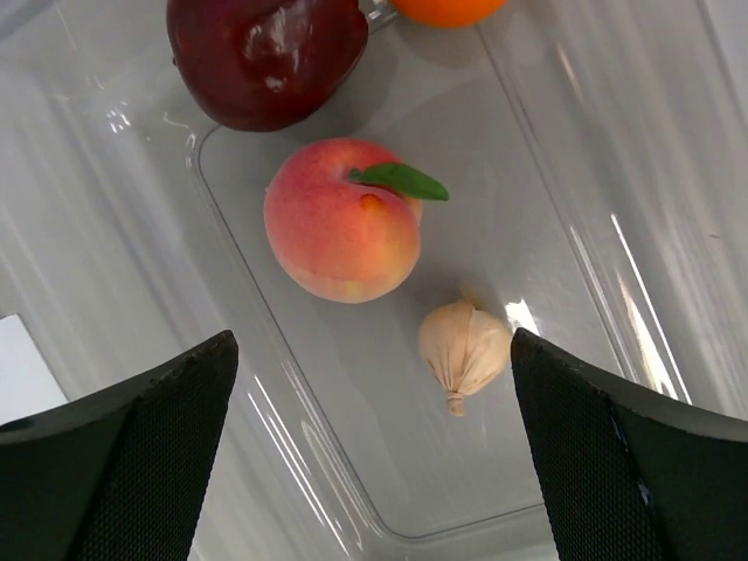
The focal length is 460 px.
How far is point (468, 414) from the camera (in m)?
0.26
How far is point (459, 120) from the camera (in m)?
0.23
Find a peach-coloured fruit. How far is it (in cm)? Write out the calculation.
Location: (344, 236)
Endpoints: (306, 147), (382, 295)
Apparent size = √((382 − 306)² + (295 − 147)²) = 166 px
True size ≈ 7.1 cm
Distance from the camera = focal length × true size ÷ apparent size = 460 × 7.1 ÷ 166 = 19.7 cm
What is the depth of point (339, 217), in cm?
17.9
